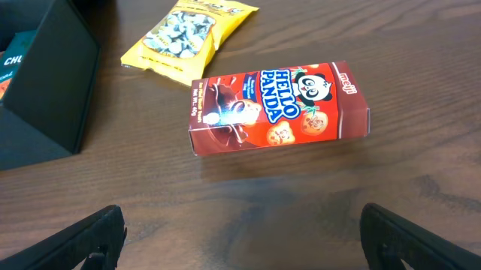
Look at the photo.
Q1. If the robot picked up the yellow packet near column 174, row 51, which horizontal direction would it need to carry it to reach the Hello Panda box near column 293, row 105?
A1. Right

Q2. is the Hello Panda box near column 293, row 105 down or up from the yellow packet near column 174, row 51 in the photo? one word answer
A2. Down

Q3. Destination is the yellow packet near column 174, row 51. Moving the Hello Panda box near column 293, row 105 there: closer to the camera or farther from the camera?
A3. Farther

